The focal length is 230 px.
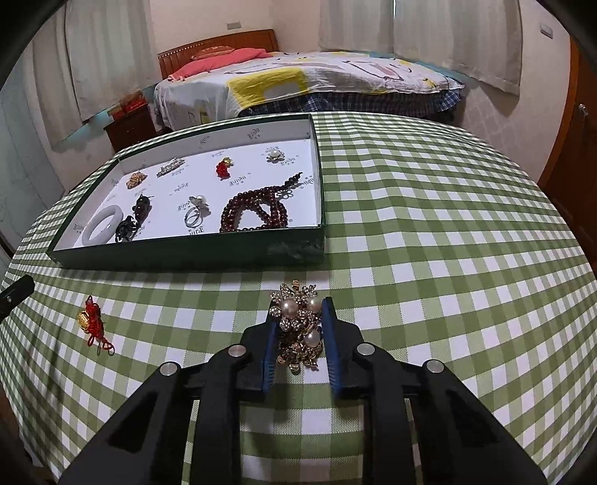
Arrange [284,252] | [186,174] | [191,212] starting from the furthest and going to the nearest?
[186,174] → [191,212] → [284,252]

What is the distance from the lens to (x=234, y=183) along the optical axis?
0.222 m

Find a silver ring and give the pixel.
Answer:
(194, 216)

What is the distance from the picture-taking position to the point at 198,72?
134.0cm

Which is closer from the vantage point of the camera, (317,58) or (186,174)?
(186,174)

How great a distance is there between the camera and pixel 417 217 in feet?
0.576

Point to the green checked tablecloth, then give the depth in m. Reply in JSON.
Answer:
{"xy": [429, 231], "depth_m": 0.165}

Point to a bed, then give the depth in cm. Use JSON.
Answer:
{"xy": [299, 82], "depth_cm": 48.6}

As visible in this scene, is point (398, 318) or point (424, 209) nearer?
point (398, 318)

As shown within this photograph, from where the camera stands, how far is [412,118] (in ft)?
1.289

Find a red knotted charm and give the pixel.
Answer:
[93, 325]

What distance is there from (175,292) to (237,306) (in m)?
0.051

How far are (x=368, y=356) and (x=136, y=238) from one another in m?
0.223

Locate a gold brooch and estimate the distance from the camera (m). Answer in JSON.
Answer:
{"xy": [300, 328], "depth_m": 0.116}

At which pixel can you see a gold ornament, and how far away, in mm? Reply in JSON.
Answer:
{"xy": [135, 179], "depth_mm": 255}

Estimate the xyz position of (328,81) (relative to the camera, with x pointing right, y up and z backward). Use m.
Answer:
(0.079, 0.489, -0.532)

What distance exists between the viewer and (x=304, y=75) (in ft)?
1.579

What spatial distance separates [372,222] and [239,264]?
0.105m

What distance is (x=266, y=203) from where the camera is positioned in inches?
7.38

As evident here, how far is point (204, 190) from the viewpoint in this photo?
221 millimetres

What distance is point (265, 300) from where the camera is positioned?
5.44 inches

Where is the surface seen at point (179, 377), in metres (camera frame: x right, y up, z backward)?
(-0.042, -0.043, -0.061)

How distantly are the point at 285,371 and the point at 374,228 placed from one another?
0.121m
